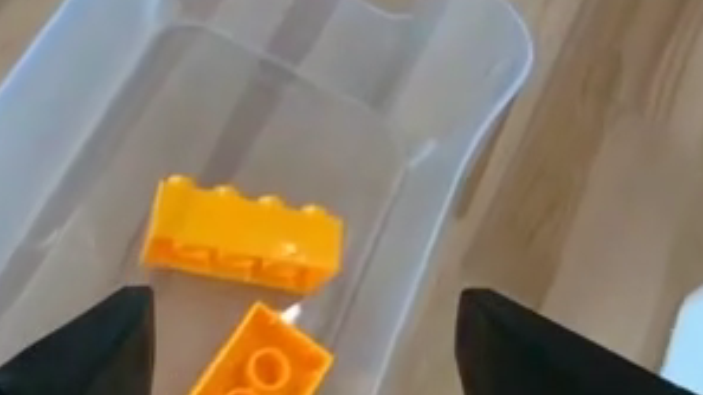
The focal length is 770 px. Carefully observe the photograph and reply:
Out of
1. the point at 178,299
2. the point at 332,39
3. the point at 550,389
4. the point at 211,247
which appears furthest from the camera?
the point at 332,39

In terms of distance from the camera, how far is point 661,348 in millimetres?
333

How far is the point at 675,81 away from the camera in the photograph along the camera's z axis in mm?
392

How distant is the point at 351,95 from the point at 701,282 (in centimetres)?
17.1

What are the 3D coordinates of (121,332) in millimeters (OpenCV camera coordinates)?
(-26, 15, 84)

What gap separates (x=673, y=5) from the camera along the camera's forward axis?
16.23 inches

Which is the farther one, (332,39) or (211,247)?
(332,39)

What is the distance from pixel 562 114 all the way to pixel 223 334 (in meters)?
0.188

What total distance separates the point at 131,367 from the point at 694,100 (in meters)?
0.365

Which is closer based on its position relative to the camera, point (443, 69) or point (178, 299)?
point (178, 299)

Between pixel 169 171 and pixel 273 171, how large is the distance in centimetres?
4.2

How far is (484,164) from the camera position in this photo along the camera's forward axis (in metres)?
0.340

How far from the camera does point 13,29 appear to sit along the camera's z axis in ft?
0.958

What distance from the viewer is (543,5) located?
0.385 m

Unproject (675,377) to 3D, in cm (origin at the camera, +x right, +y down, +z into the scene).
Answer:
(12.5, 7.0, 31.8)

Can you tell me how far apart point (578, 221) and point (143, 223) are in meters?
0.185

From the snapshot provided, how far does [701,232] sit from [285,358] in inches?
8.28

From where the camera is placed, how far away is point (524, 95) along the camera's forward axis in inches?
14.18

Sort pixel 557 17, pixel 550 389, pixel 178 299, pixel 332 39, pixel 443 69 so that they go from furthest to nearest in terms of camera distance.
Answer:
1. pixel 557 17
2. pixel 332 39
3. pixel 443 69
4. pixel 178 299
5. pixel 550 389

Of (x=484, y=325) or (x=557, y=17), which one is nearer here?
(x=484, y=325)

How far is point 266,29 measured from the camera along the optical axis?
0.329 m

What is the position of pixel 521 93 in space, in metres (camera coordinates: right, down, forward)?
(0.075, -0.047, 0.360)

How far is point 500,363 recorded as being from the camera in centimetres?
9.7
